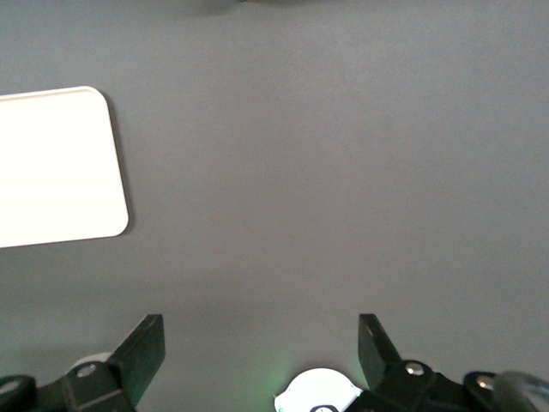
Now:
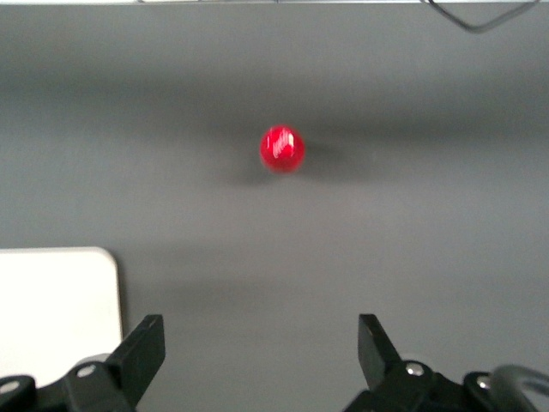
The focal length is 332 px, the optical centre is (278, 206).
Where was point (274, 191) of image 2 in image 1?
[234, 26]
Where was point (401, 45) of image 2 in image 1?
out of view
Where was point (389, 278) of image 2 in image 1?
[342, 97]
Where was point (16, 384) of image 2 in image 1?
on the gripper
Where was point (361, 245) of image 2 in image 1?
[315, 69]
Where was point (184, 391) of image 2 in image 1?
[174, 217]
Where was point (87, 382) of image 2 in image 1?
on the gripper
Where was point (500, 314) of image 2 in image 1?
[441, 122]
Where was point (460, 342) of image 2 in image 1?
[408, 151]
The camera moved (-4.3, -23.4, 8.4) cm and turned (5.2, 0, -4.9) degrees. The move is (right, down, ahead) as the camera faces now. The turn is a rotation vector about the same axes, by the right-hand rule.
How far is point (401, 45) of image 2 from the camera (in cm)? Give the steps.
Same point in image 1: out of view, so can't triangulate
Depth by eye ≈ 46.9 cm
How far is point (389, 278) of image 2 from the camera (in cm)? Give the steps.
Same point in image 1: (342, 97)
Lens distortion: small
Without the rotation = (342, 97) rotated by (-5.2, 0, 4.9) degrees = (348, 135)
Disparity in y = 135 − 278 = -143 px
Pixels from centre = 135 − 206 = -71 px
Depth = (focal length × move down − pixels from centre × move ahead) / disparity = (332 × (-23.4) − (-71) × 8.4) / (-143) = (-7768.8 − (-596.4)) / (-143) = -7172.4 / (-143) = 50.2 cm
